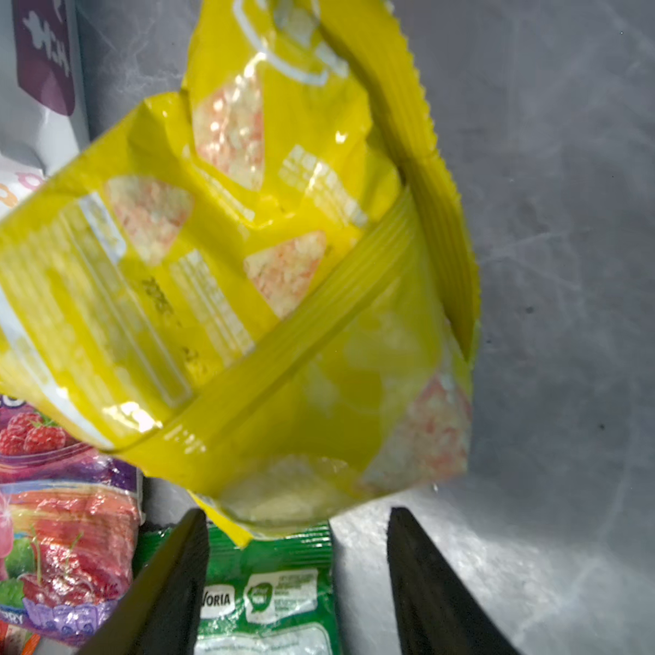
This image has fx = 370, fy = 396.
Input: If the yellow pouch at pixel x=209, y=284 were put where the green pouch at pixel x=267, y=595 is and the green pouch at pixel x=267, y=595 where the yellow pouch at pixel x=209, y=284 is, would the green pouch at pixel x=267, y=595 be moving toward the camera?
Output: yes
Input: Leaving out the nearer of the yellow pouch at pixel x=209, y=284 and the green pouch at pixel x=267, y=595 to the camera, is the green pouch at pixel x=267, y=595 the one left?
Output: yes
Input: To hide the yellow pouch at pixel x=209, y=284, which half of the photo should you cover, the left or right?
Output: left
